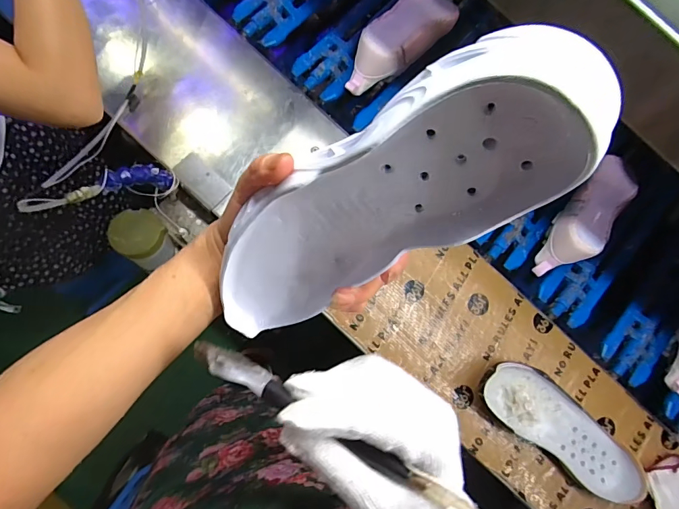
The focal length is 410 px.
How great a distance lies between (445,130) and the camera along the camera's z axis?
0.192 m

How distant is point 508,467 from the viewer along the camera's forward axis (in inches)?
23.96

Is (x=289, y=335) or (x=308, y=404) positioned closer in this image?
(x=308, y=404)

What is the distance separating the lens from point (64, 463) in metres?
0.262

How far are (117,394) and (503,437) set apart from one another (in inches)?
21.63

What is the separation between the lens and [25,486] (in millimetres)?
241

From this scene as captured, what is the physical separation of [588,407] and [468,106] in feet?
2.065

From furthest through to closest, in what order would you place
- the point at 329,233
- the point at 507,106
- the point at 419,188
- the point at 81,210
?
1. the point at 81,210
2. the point at 329,233
3. the point at 419,188
4. the point at 507,106

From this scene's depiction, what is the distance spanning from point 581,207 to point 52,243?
91.4cm

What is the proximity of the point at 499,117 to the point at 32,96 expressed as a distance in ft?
1.583

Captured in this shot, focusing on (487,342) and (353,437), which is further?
(487,342)

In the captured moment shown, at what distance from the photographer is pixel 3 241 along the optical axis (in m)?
0.741

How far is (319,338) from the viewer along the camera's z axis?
975mm

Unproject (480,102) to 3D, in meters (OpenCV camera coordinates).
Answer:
(0.061, -0.066, 0.179)

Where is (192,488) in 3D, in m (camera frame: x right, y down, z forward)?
(-0.141, 0.225, 0.399)

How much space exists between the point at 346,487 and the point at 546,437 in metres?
0.483

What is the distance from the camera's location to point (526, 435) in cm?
59.6

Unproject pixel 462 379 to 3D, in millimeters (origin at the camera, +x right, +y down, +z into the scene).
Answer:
(184, 188, 622)

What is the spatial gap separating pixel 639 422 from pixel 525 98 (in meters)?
0.662

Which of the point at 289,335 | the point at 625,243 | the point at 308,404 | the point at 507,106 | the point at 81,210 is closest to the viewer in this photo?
the point at 507,106

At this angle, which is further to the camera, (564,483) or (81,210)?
(81,210)

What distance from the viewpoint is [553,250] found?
64.4 cm

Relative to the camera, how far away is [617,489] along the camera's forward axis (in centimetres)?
57.4
